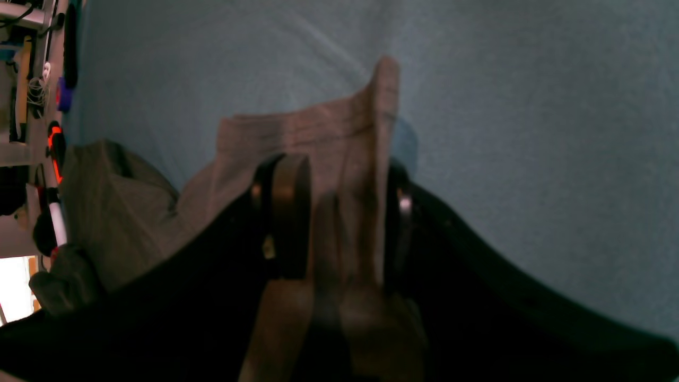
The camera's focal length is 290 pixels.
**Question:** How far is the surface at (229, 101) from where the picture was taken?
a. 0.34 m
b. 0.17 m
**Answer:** b. 0.17 m

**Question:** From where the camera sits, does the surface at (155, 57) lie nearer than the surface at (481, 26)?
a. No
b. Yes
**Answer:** a. No

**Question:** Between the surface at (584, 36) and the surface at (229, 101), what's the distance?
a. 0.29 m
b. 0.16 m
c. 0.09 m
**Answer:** b. 0.16 m

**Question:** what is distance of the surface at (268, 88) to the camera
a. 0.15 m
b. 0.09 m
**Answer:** a. 0.15 m

